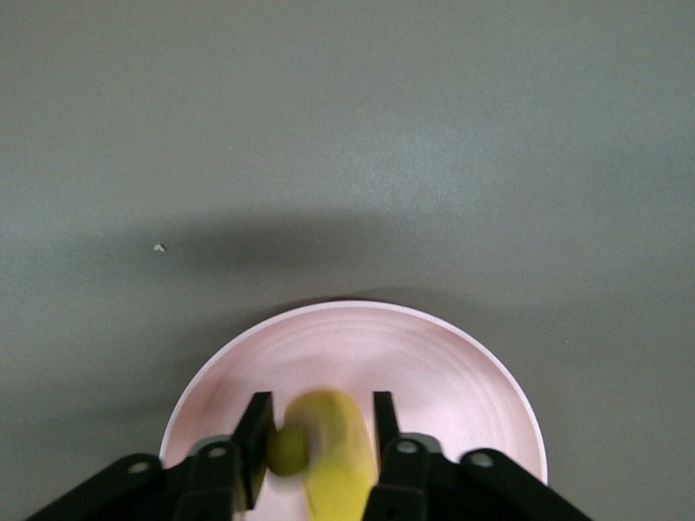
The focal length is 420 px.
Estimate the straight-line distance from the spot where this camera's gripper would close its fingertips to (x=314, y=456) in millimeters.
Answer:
16

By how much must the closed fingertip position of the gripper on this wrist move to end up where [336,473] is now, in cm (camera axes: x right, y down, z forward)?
(0.6, 1.7, -1.3)

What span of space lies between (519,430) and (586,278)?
0.297ft

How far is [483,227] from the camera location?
0.226m

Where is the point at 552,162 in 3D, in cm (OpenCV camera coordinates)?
(10.8, -5.4, 22.4)

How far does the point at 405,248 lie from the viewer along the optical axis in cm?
22.6

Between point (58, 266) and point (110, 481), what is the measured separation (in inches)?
6.37

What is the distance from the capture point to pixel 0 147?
21.5cm

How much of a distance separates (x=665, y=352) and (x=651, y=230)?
2.77 inches

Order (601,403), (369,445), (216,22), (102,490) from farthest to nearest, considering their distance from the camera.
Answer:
(601,403)
(216,22)
(369,445)
(102,490)

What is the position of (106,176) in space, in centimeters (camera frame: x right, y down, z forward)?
(-12.7, -4.5, 21.8)

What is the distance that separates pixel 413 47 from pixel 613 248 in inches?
6.03

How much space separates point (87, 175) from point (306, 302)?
132mm

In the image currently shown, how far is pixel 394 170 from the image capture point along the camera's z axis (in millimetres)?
222

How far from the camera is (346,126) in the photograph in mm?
219

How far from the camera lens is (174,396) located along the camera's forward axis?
0.231 m

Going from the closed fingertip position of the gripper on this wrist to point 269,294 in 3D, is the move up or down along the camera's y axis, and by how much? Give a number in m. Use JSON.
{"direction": "up", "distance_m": 0.042}

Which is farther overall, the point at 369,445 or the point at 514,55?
the point at 514,55

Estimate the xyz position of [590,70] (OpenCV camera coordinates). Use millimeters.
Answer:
(126, -101, 219)

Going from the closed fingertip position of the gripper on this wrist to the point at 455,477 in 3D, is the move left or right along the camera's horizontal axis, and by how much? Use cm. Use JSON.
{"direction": "right", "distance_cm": 3.9}

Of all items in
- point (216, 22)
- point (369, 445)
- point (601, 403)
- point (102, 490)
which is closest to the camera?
point (102, 490)

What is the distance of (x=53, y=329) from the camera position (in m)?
0.225

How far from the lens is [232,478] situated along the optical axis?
10.5cm

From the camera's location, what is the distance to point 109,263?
222mm

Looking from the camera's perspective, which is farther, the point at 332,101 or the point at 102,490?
the point at 332,101

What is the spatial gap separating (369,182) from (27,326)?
20.0cm

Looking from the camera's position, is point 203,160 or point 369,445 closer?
point 369,445
